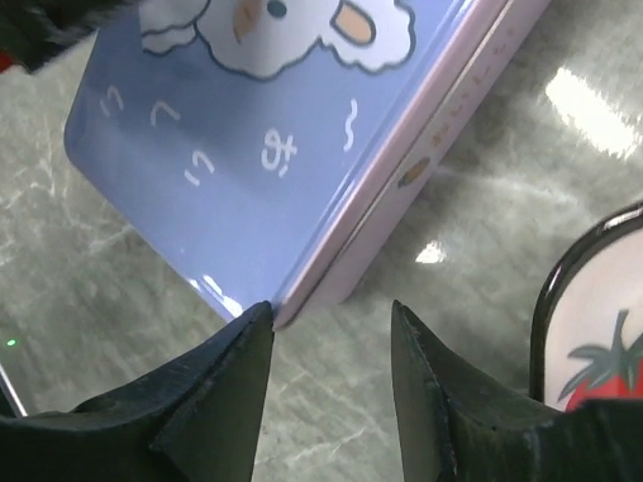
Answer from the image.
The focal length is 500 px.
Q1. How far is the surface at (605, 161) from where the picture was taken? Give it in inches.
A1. 5.8 inches

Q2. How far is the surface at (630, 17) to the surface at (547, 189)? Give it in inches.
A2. 2.1 inches

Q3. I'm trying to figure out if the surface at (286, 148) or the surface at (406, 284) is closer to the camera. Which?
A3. The surface at (286, 148)

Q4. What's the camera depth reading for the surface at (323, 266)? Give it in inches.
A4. 6.0 inches

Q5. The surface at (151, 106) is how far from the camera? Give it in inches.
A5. 6.7 inches

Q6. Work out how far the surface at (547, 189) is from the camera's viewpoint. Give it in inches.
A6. 6.2 inches

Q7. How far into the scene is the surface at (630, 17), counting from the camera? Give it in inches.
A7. 5.6 inches

